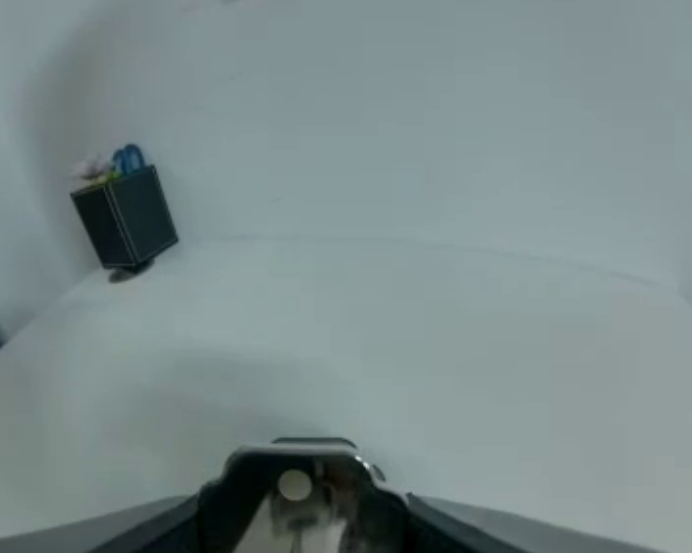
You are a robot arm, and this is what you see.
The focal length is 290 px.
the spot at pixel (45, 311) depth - 0.277 m
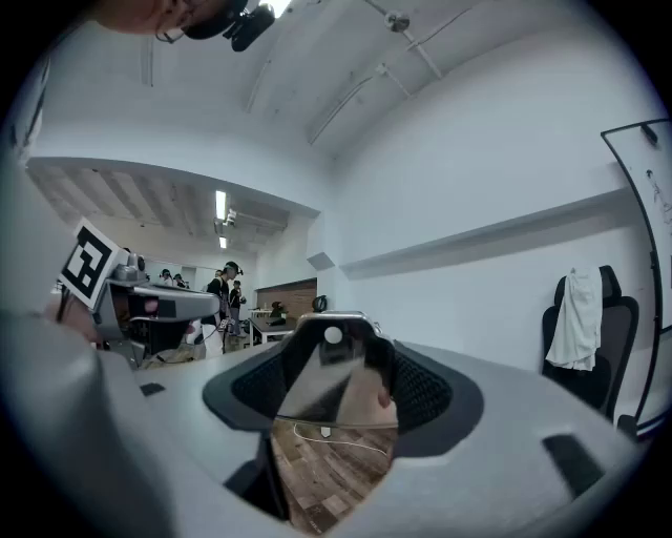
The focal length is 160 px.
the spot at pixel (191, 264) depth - 4.502 m
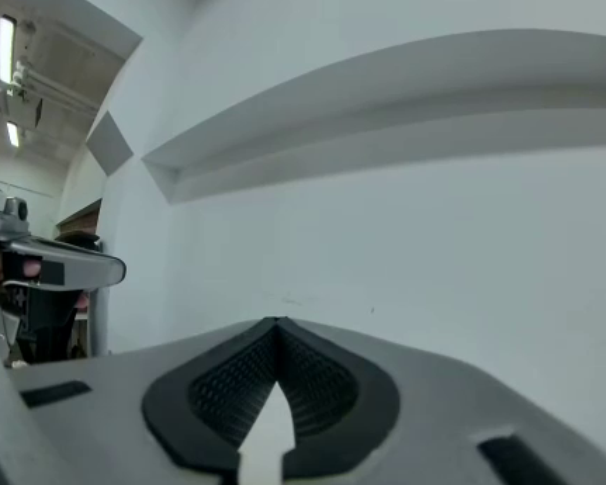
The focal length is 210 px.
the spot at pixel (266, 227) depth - 0.531 m
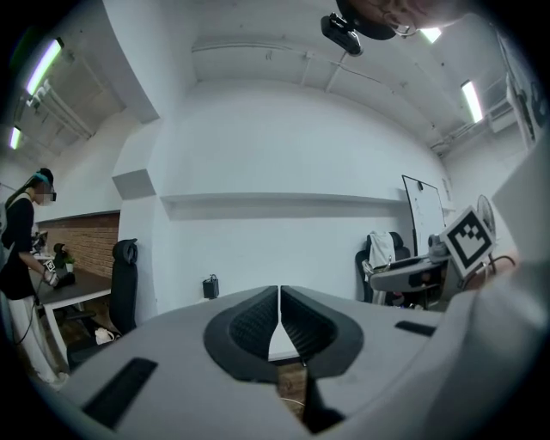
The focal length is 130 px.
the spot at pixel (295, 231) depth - 1.024 m
